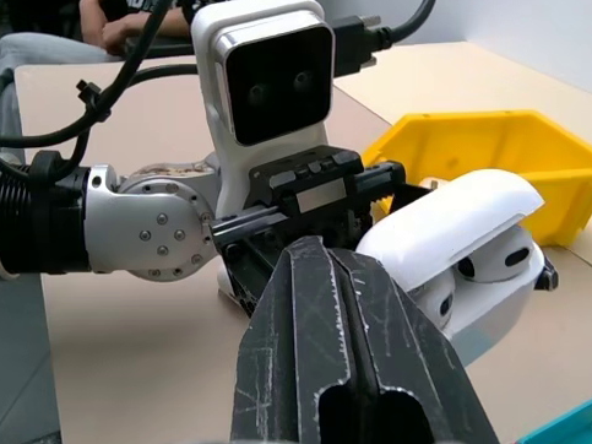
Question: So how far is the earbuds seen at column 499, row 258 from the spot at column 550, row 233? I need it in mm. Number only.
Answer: 303

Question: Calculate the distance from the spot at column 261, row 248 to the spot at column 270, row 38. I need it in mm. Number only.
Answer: 72

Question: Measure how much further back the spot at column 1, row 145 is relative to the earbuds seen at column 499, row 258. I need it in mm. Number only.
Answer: 99

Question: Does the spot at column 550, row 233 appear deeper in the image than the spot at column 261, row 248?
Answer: Yes

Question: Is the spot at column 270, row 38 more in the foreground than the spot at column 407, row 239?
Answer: No

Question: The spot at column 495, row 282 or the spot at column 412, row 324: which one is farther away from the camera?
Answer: spot at column 495, row 282

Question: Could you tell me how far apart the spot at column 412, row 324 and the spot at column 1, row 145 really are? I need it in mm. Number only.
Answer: 226

